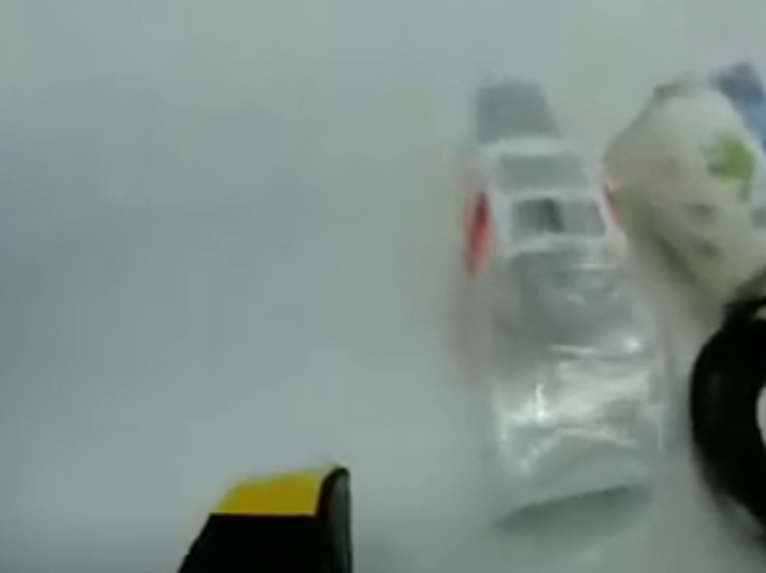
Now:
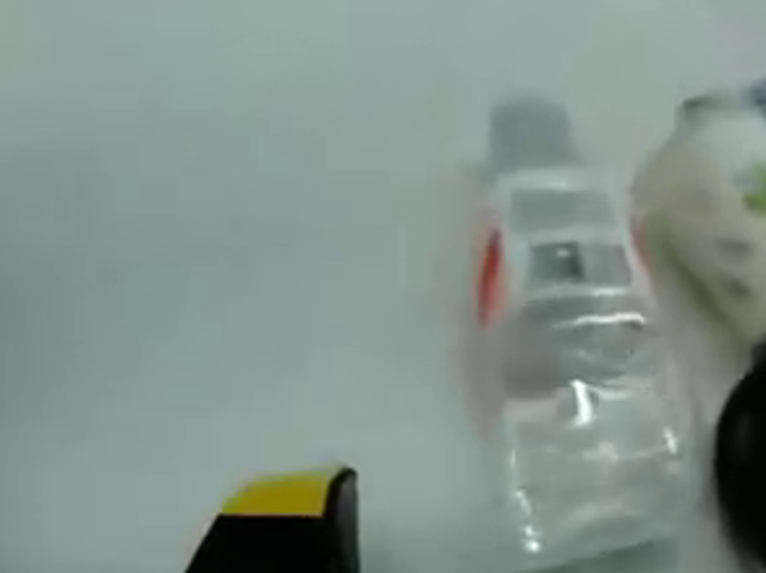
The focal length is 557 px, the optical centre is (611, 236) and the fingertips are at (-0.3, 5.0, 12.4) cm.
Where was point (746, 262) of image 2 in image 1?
[712, 225]
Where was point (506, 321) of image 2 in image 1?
[494, 268]
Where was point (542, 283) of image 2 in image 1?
[526, 233]
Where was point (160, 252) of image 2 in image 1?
[158, 232]
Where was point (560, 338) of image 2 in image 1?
[545, 280]
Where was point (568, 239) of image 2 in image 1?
[549, 196]
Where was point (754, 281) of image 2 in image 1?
[720, 242]
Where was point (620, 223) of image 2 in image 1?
[594, 186]
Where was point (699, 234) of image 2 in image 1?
[668, 201]
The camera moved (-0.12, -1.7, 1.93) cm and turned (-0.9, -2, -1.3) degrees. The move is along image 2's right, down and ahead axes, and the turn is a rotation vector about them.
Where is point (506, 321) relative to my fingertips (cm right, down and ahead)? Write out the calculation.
Same point in image 1: (494, 268)
Lens distortion: small
Without the rotation = (494, 268) rotated by (0.9, 2, 1.3) degrees = (514, 257)
Parallax in y = 257 - 321 = -64 px
Pixels from centre = 257 - 236 = 21 px
Depth = (focal length * move down - pixels from centre * move ahead) / parallax = (557 * (-1.7) - 21 * 1.93) / (-64) = (-946.9 - 40.53) / (-64) = -987.43 / (-64) = 15.4 cm
Right of the camera = (x - centre x) * depth / focal length = (506 - 611) * 15.4 / 557 = -2.9 cm
Down from the camera = (y - centre y) * depth / focal length = (321 - 236) * 15.4 / 557 = 2.4 cm
From the fingertips = (right, down, depth) - fingertips = (-2.9, 2.4, 15.4) - (-0.3, 5.0, 12.4) = (-2.6, -2.6, 3.0) cm
Is that point where the fingertips would close? no
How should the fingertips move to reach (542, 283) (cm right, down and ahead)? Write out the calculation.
Same point in image 1: (526, 233)
Lens distortion: small
Without the rotation = (526, 233) rotated by (0.9, 2, 1.3) degrees = (546, 223)
Parallax in y = 223 - 283 = -60 px
Pixels from centre = 223 - 236 = -13 px
Depth = (focal length * move down - pixels from centre * move ahead) / parallax = (557 * (-1.7) - (-13) * 1.93) / (-60) = (-946.9 - (-25.09)) / (-60) = -921.81 / (-60) = 15.4 cm
Right of the camera = (x - centre x) * depth / focal length = (542 - 611) * 15.4 / 557 = -1.9 cm
Down from the camera = (y - centre y) * depth / focal length = (283 - 236) * 15.4 / 557 = 1.3 cm
From the fingertips = (right, down, depth) - fingertips = (-1.9, 1.3, 15.4) - (-0.3, 5.0, 12.4) = (-1.6, -3.7, 3.0) cm
Is that point where the fingertips would close? no
